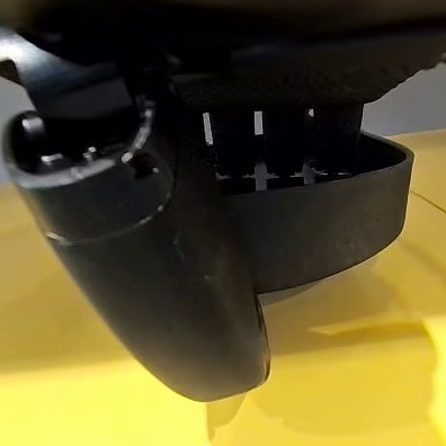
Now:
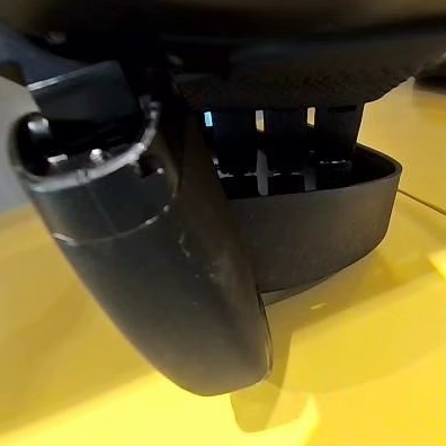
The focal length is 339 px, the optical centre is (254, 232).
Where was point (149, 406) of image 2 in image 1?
hidden
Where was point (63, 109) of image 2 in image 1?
on the gripper
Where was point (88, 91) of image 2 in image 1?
on the gripper
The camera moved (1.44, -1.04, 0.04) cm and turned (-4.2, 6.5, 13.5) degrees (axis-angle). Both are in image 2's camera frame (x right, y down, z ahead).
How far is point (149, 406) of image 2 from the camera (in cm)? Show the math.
In image 1: hidden, so can't triangulate
Depth ≈ 11.4 cm
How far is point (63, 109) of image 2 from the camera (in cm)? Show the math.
In image 1: it moves with the camera, so can't triangulate
Depth ≈ 5.0 cm
